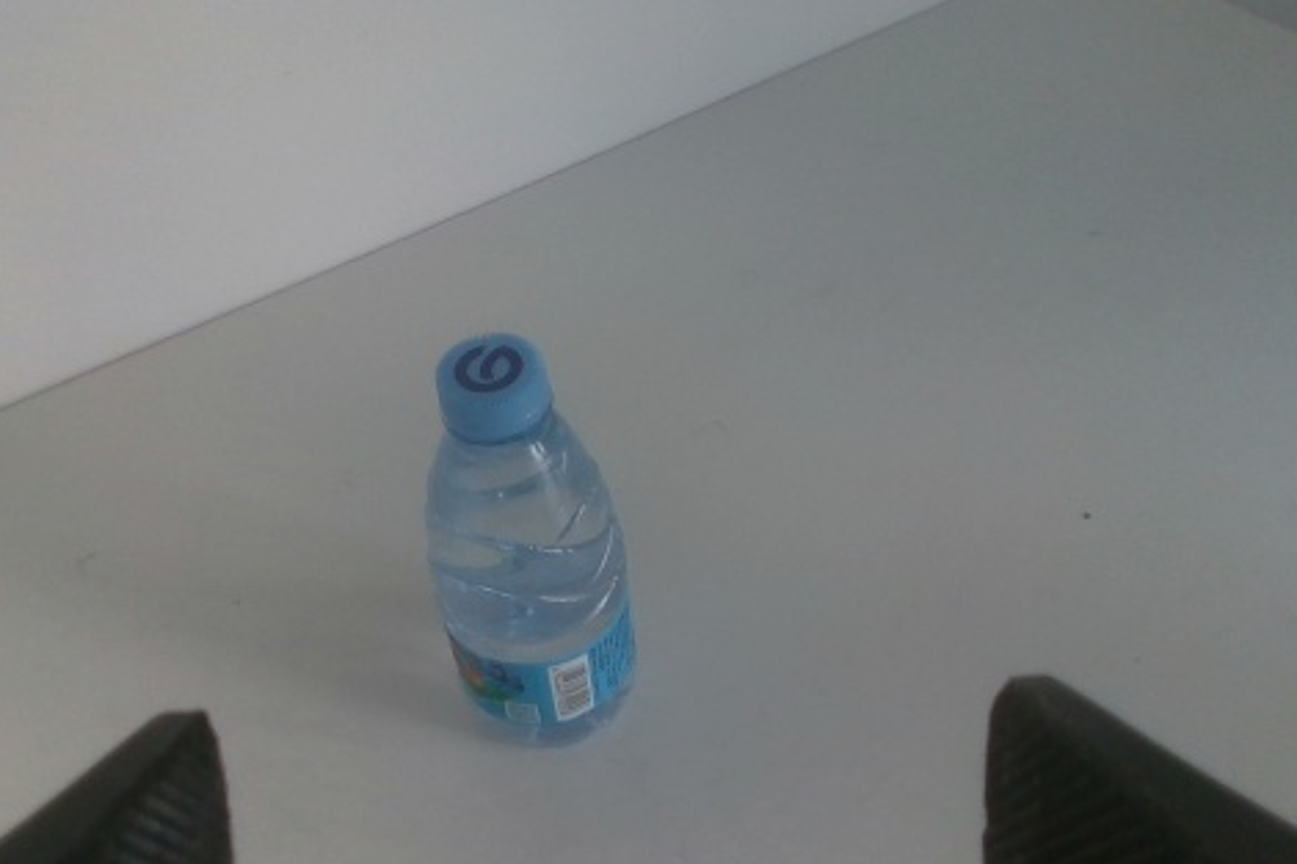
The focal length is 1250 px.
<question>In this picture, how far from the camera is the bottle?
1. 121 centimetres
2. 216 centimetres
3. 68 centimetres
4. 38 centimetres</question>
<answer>4</answer>
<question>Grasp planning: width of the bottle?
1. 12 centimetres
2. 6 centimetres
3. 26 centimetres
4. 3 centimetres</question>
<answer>2</answer>
